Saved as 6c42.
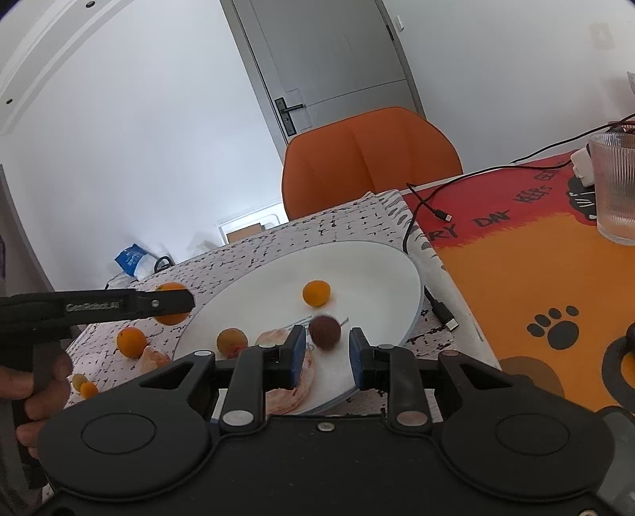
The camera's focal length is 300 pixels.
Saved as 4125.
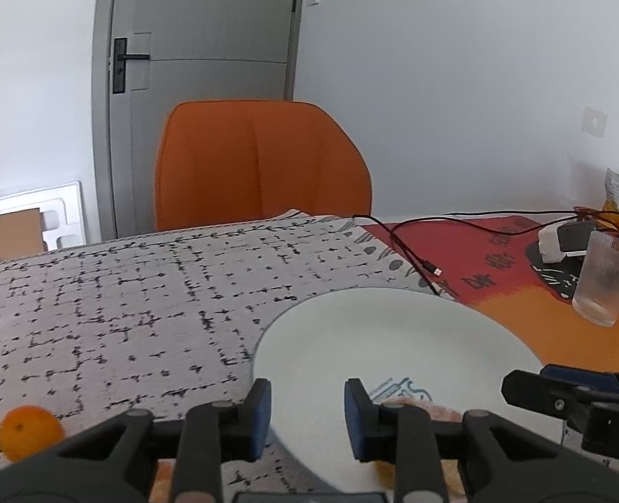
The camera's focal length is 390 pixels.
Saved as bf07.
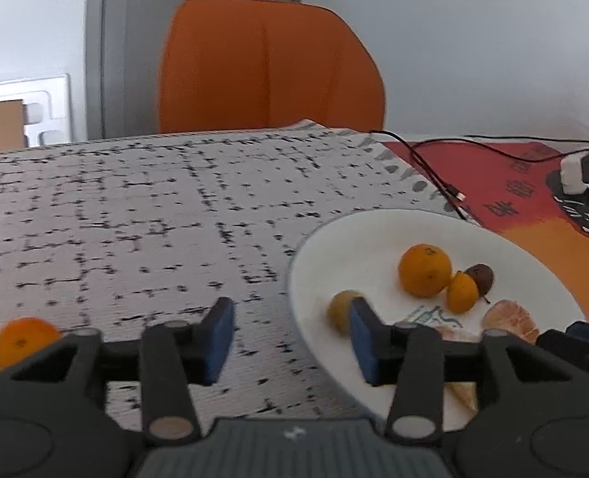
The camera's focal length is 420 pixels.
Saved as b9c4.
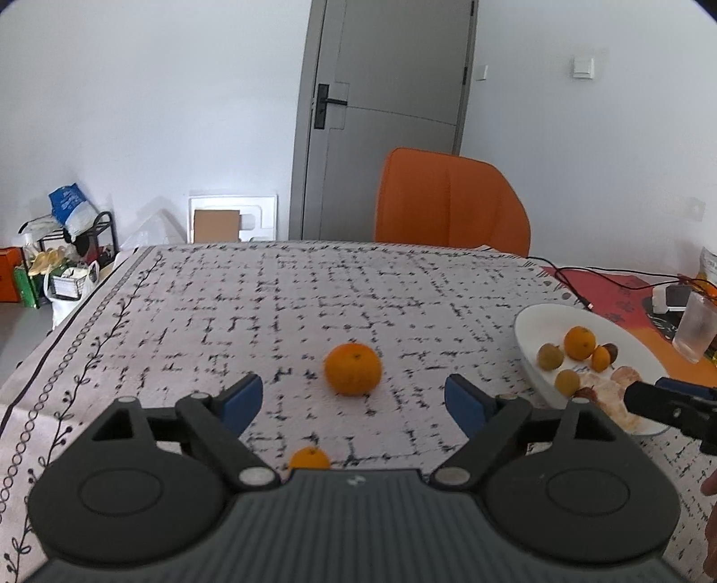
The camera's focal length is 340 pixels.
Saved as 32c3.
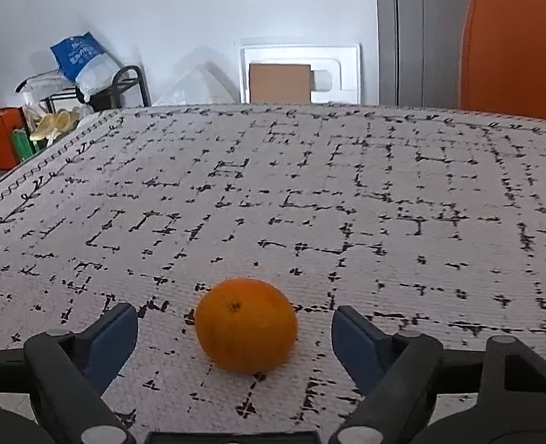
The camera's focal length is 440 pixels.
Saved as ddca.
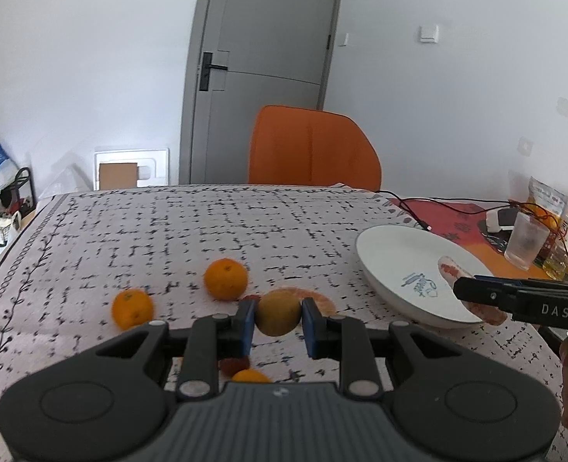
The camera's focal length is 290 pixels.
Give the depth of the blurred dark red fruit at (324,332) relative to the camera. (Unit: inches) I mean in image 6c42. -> approx. 7.6 inches
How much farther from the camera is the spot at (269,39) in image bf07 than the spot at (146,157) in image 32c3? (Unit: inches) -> 14.2 inches
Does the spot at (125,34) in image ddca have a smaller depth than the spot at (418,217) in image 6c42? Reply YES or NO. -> NO
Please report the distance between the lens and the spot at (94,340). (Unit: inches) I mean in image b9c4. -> approx. 9.7 inches
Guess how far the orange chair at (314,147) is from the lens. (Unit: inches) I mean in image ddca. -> approx. 34.9 inches
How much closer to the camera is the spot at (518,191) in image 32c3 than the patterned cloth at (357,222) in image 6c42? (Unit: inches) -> 6.1 inches
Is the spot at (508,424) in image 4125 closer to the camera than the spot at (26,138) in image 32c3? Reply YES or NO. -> YES
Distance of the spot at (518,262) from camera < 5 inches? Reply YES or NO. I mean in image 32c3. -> NO
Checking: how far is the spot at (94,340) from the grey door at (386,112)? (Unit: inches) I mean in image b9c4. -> approx. 64.2 inches
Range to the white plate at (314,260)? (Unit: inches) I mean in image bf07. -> approx. 10.1 inches
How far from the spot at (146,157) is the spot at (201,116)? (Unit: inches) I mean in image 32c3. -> approx. 3.8 inches
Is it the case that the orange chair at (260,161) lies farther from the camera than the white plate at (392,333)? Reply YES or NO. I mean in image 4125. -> YES
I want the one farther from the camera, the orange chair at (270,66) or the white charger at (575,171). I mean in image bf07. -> the orange chair
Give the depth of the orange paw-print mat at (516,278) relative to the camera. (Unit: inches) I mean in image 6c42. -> approx. 8.5 inches
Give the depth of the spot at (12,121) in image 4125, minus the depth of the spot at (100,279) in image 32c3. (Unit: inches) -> 36.1 inches
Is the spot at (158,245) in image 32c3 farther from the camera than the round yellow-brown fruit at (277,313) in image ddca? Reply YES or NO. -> YES
